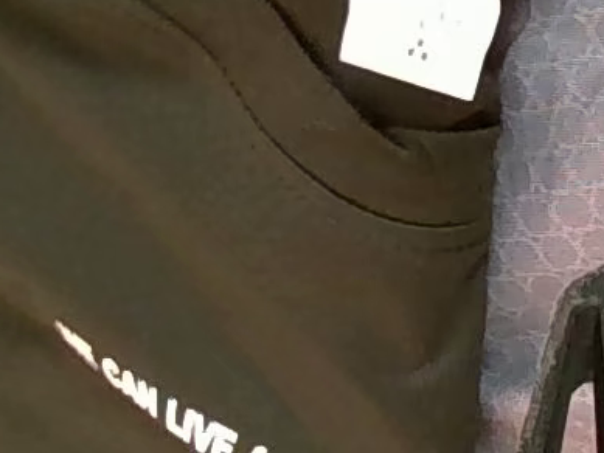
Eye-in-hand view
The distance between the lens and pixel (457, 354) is 20.2 centimetres.
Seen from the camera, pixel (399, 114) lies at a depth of 18.1 centimetres.
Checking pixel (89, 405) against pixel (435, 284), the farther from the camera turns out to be pixel (89, 405).
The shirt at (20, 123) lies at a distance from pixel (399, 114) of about 8.1 centimetres.
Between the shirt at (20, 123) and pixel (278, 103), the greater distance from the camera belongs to the shirt at (20, 123).
